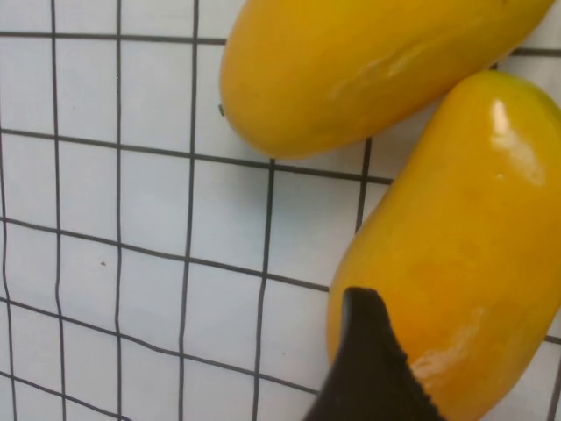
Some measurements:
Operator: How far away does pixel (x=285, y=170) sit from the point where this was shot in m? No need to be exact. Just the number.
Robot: 0.23
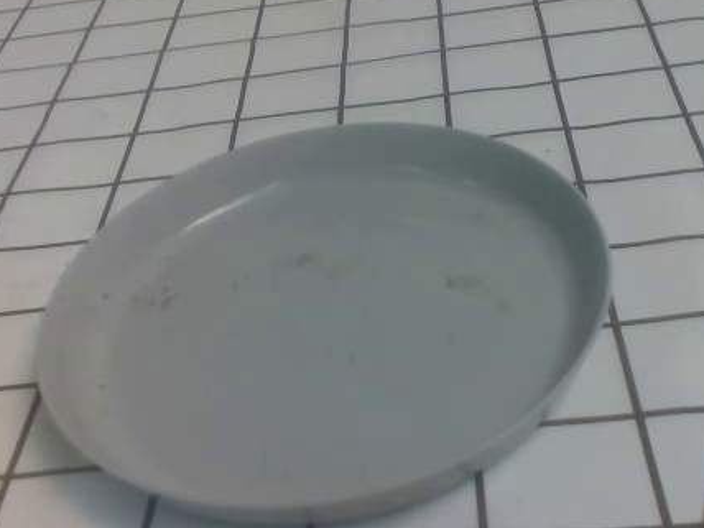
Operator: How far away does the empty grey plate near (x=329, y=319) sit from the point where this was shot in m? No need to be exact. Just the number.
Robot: 0.36
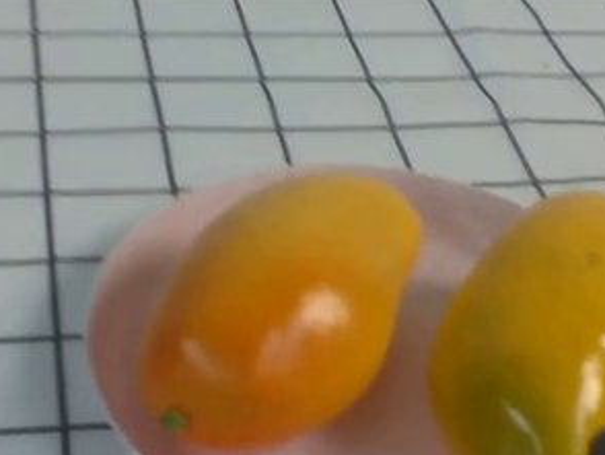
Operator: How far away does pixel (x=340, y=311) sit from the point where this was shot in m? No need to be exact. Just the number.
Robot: 0.34
